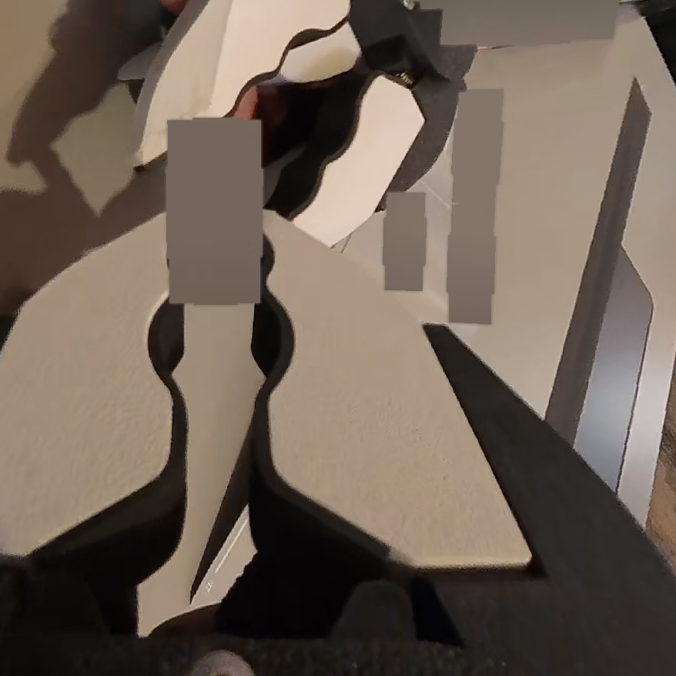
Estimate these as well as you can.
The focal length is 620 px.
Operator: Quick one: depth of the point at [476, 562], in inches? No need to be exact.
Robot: Roughly 3in from the viewpoint.
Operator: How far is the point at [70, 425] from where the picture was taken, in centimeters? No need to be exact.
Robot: Approximately 7cm.
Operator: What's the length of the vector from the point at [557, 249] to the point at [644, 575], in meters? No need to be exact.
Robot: 0.48m or so.
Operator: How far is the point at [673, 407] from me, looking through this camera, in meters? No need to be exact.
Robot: Approximately 3.23m.
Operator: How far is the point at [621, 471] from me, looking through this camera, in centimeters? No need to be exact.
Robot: 59cm, roughly.
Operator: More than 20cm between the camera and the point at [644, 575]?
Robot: no
